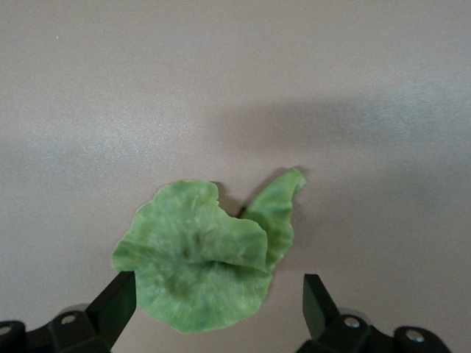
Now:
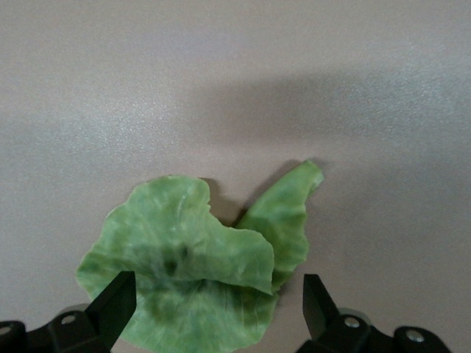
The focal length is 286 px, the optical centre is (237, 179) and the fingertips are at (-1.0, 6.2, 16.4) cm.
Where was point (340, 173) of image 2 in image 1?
[319, 178]
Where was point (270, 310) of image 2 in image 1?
[265, 287]
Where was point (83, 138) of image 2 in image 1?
[120, 150]
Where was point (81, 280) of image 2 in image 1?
[114, 263]
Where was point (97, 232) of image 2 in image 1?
[128, 224]
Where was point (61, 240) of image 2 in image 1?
[99, 231]
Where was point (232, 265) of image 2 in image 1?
[235, 248]
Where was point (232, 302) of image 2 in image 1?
[235, 280]
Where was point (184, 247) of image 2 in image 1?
[197, 235]
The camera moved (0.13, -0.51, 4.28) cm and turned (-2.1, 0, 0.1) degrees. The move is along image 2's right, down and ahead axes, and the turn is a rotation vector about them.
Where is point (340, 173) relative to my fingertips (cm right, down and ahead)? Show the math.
Same point in image 1: (319, 178)
Lens distortion: small
With the camera's turn undone = (319, 178) rotated by (2.1, 0, -0.1) degrees = (319, 167)
Parallax in x = 319 - 340 = -21 px
Pixels from centre = 319 - 237 = 82 px
Depth = (focal length * move right - pixels from centre * move ahead) / parallax = (286 * 0.13 - 82 * 4.28) / (-21) = (37.18 - 350.96) / (-21) = -313.78 / (-21) = 14.9 cm
Right of the camera = (x - centre x) * depth / focal length = (340 - 237) * 14.9 / 286 = 5.4 cm
Down from the camera = (y - centre y) * depth / focal length = (173 - 179) * 14.9 / 286 = -0.3 cm
Offset = (right, down, depth) - fingertips = (5.4, -0.3, 14.9) - (-1.0, 6.2, 16.4) = (6.4, -6.5, -1.5) cm
Between the fingers? no
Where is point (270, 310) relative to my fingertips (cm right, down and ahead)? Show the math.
Same point in image 1: (265, 287)
Lens distortion: small
With the camera's turn undone = (265, 287) rotated by (2.1, 0, -0.1) degrees = (265, 275)
Parallax in y = 275 - 310 = -35 px
Pixels from centre = 275 - 179 = 96 px
Depth = (focal length * move down - pixels from centre * move ahead) / parallax = (286 * (-0.51) - 96 * 4.28) / (-35) = (-145.86 - 410.88) / (-35) = -556.74 / (-35) = 15.9 cm
Right of the camera = (x - centre x) * depth / focal length = (270 - 237) * 15.9 / 286 = 1.8 cm
Down from the camera = (y - centre y) * depth / focal length = (310 - 179) * 15.9 / 286 = 7.3 cm
Offset = (right, down, depth) - fingertips = (1.8, 7.3, 15.9) - (-1.0, 6.2, 16.4) = (2.8, 1.1, -0.5) cm
Between the fingers? maybe
